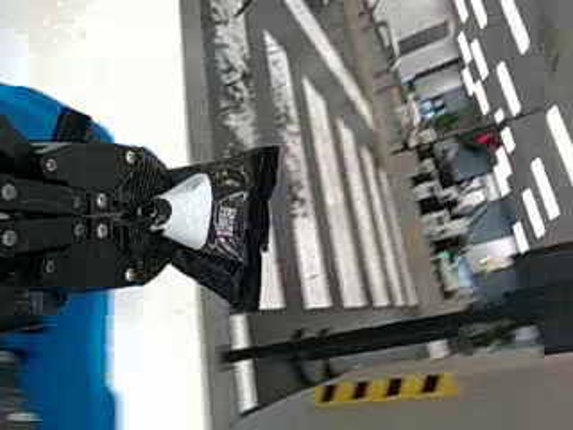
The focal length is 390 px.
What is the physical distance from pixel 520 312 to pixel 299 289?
1427 mm

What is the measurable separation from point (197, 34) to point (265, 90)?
730 millimetres

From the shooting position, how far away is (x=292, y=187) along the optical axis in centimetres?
277.1

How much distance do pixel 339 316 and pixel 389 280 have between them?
5.869 feet

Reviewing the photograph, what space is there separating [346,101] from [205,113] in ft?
11.311

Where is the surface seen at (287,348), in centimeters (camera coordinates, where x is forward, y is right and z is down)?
(153.8, 0.4, 52.8)

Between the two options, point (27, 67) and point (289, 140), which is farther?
point (289, 140)

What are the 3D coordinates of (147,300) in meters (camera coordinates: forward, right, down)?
(0.403, -0.142, 0.087)

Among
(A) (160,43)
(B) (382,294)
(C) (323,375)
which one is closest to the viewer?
(A) (160,43)

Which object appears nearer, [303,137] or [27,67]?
[27,67]

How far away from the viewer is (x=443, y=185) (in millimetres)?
6584

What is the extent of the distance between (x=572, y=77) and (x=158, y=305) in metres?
5.121

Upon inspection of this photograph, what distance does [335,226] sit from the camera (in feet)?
11.028

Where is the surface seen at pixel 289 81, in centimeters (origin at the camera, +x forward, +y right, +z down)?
(332.3, 2.5, -114.5)

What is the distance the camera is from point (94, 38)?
43.6cm

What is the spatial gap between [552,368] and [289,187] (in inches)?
70.06

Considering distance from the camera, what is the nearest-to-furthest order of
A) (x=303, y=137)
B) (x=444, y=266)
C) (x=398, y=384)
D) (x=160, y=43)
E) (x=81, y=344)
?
1. (x=81, y=344)
2. (x=160, y=43)
3. (x=398, y=384)
4. (x=303, y=137)
5. (x=444, y=266)

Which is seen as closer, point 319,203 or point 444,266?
point 319,203

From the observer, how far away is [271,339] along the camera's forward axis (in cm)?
199.4

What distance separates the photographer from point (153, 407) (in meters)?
0.376

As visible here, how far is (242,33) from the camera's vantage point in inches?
107.73

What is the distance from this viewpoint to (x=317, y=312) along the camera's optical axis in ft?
8.473

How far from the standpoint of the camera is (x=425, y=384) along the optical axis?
1.896 m
